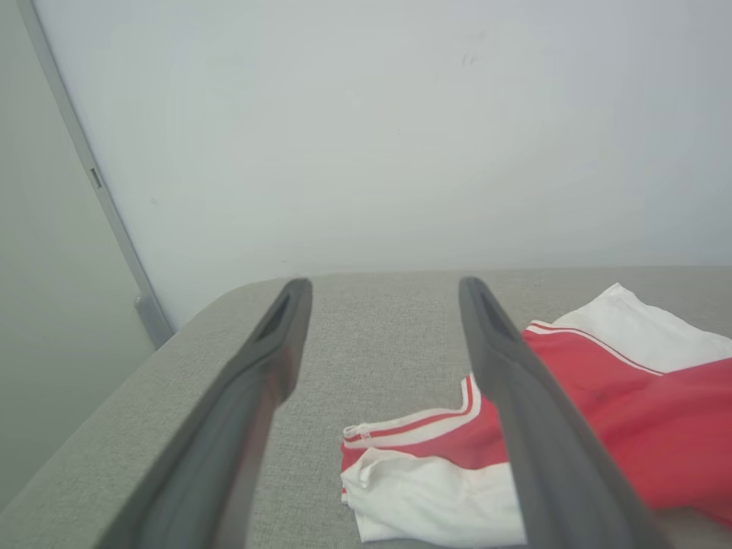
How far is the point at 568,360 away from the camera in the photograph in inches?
10.94

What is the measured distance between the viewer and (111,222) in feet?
2.595

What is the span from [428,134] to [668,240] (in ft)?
1.463

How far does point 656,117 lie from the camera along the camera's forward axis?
19.72 inches

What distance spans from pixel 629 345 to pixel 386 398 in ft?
0.705

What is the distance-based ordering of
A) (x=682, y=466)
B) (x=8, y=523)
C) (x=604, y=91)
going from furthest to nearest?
(x=604, y=91), (x=8, y=523), (x=682, y=466)

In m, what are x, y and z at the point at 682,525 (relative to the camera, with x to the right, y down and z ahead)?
(0.174, 0.140, 0.186)

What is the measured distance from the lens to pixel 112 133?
0.720m

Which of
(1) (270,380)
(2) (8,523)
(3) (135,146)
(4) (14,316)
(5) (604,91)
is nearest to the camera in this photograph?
(1) (270,380)

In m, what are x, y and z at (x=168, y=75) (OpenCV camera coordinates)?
(-0.337, -0.341, 0.642)

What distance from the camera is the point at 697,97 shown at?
0.476 meters

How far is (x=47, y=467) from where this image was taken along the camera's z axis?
328mm

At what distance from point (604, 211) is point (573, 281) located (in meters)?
0.255

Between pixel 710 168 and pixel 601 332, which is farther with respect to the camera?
pixel 710 168

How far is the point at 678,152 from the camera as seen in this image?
514mm

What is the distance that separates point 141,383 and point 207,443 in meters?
0.405

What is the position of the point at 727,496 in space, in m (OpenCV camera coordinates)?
(0.181, 0.113, 0.165)

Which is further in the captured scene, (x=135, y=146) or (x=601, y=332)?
(x=135, y=146)

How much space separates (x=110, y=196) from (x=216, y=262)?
0.249 meters

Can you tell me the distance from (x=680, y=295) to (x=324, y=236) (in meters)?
0.557

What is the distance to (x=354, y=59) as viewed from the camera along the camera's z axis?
0.566 m

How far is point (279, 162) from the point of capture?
67.3cm
